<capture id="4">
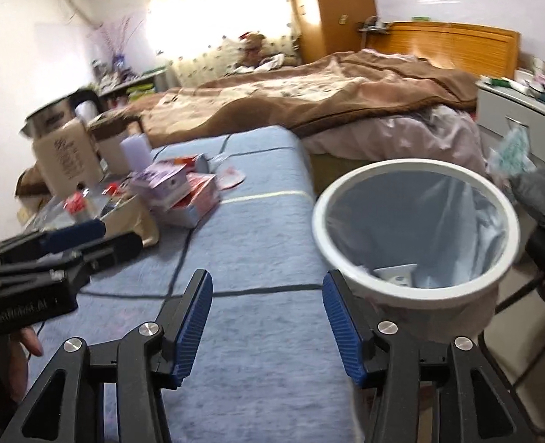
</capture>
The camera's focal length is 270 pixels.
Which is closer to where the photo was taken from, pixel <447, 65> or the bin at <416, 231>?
the bin at <416, 231>

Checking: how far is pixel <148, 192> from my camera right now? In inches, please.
approximately 11.2 inches

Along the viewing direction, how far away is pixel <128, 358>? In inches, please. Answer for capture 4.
approximately 2.4 inches

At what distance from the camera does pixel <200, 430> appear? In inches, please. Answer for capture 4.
approximately 5.3 inches

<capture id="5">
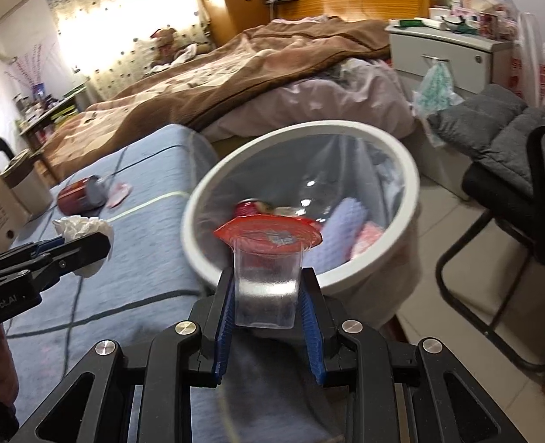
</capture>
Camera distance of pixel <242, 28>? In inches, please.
approximately 69.1 inches

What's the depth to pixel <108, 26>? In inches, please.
approximately 70.1 inches

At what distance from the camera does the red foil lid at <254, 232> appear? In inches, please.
approximately 4.5 inches

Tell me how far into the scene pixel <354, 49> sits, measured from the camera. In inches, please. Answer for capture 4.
approximately 72.6 inches

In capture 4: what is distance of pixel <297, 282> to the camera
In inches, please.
approximately 9.1 inches

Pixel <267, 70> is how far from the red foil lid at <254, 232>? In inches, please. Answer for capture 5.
approximately 36.1 inches

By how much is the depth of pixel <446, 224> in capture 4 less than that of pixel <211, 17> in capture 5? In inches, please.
65.6 inches

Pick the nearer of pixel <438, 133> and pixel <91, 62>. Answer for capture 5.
pixel <438, 133>

